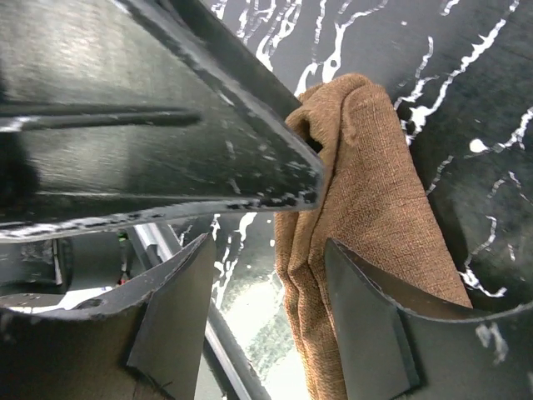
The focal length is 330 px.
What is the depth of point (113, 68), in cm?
6.5
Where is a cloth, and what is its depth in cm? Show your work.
Position in the image: (375, 208)
Edges: (276, 264), (428, 203)
Size in pixels = sqrt((428 - 276)^2 + (264 - 203)^2) = 164 px
Actual size: about 7.2 cm
Depth = focal length * actual size / size in pixels = 330 * 7.2 / 164 = 14.5 cm
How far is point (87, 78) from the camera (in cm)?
6.5
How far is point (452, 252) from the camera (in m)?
0.146
